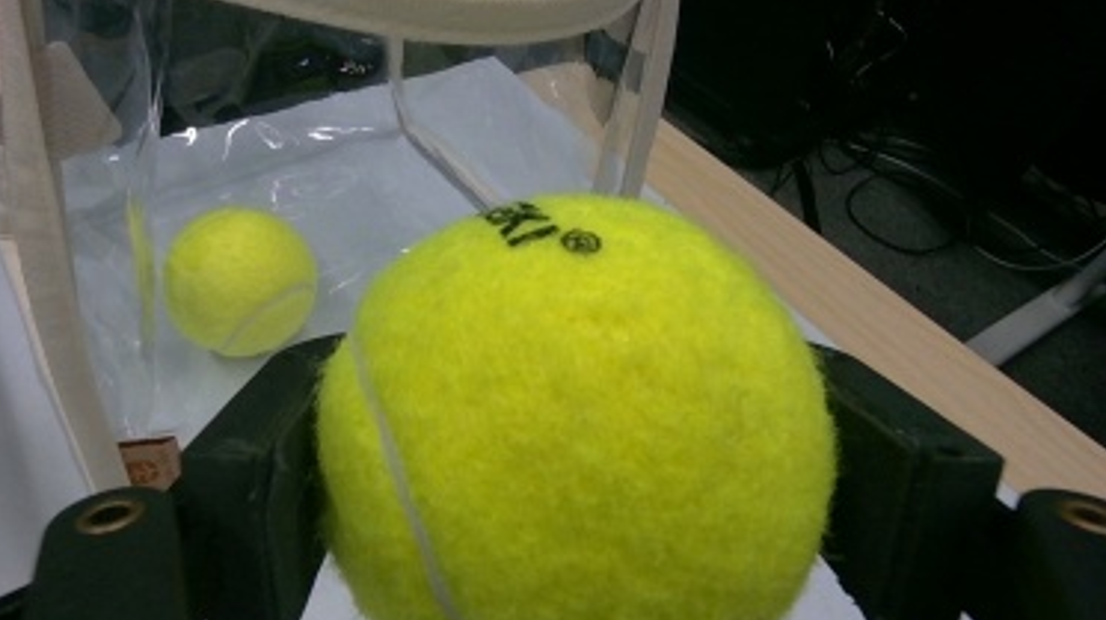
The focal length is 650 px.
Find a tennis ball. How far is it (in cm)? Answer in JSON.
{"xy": [576, 434], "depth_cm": 6.1}
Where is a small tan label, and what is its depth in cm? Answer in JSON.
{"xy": [152, 455], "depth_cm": 22.0}
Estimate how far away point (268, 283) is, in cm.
27.1
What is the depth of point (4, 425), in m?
0.274
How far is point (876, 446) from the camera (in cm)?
7.5
